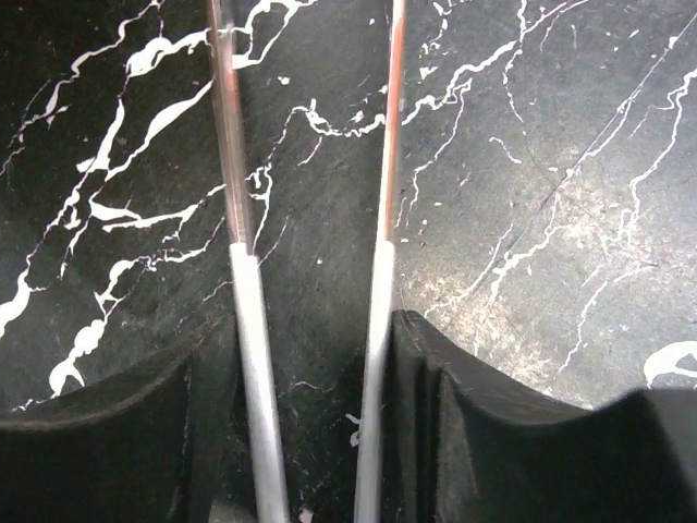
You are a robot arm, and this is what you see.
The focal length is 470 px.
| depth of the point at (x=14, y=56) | 19.3 centimetres. |
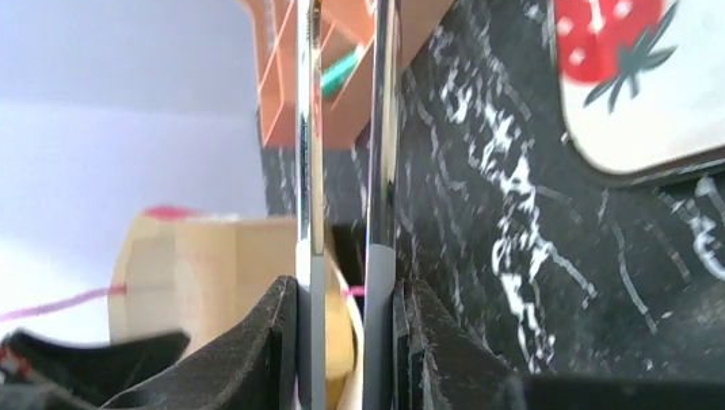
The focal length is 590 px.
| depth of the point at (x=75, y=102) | 97.7 centimetres. |
